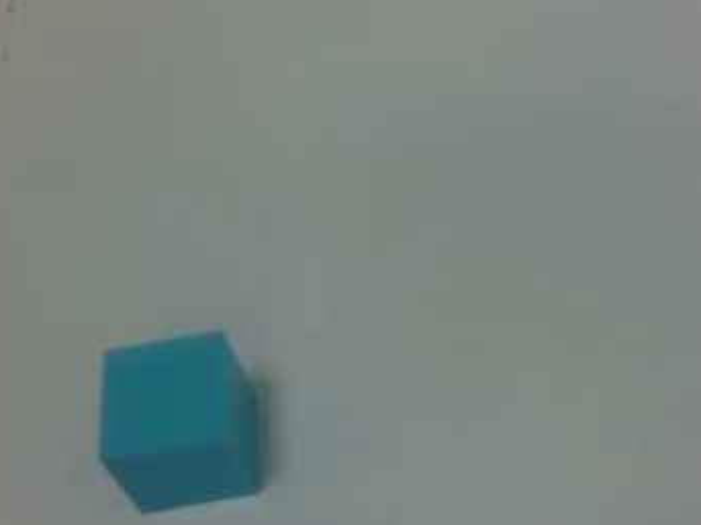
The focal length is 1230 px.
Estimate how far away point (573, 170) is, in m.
0.48
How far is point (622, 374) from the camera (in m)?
0.42
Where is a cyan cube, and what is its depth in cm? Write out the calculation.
Position in the image: (178, 419)
Opposite edges: (167, 339), (197, 504)
Size in the image = sqrt((197 - 167)^2 + (504 - 339)^2) = 168 px
True size: about 5.6 cm
Distance from the camera = focal length * true size / size in the image = 1230 * 5.6 / 168 = 41.0 cm
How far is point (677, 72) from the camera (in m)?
0.50
